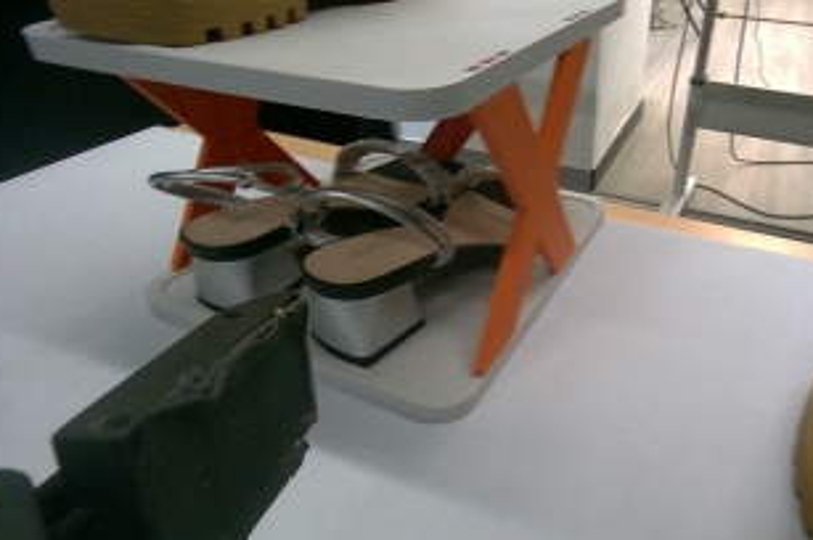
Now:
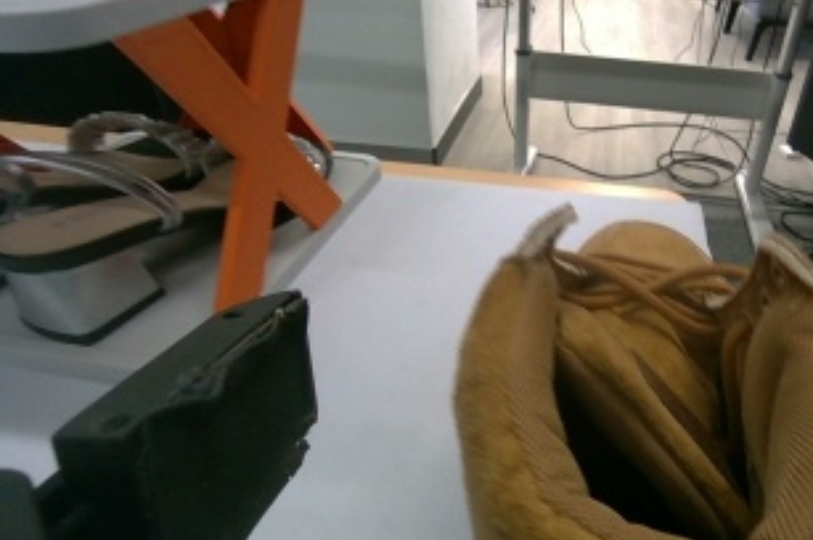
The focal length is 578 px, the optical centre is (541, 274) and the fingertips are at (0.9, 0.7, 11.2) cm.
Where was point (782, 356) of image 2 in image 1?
out of view
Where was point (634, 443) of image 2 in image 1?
out of view
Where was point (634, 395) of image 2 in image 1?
out of view
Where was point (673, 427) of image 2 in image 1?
out of view
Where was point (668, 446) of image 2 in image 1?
out of view
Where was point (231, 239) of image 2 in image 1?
[503, 285]
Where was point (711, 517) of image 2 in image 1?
out of view
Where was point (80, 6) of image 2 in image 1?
[460, 81]
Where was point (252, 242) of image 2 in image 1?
[516, 288]
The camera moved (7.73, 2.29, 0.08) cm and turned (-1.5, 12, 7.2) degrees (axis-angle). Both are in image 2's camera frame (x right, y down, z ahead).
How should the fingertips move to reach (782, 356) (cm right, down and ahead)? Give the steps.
Same point in image 1: out of view, so can't triangulate
Estimated depth ≈ 13.1 cm
Right of the camera = (x - centre x) · depth / focal length = (782 - 541) · 13.1 / 578 = 5.5 cm
Down from the camera = (y - centre y) · depth / focal length = (356 - 274) · 13.1 / 578 = 1.9 cm
Offset = (right, down, depth) - fingertips = (5.5, 1.9, 13.1) - (0.9, 0.7, 11.2) = (4.6, 1.2, 1.9) cm
Between the fingers? maybe
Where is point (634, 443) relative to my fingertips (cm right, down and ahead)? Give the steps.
Same point in image 1: out of view, so can't triangulate
Estimated depth ≈ 13.7 cm
Right of the camera = (x - centre x) · depth / focal length = (634 - 541) · 13.7 / 578 = 2.2 cm
Down from the camera = (y - centre y) · depth / focal length = (443 - 274) · 13.7 / 578 = 4.0 cm
Offset = (right, down, depth) - fingertips = (2.2, 4.0, 13.7) - (0.9, 0.7, 11.2) = (1.3, 3.3, 2.5) cm
Between the fingers? no
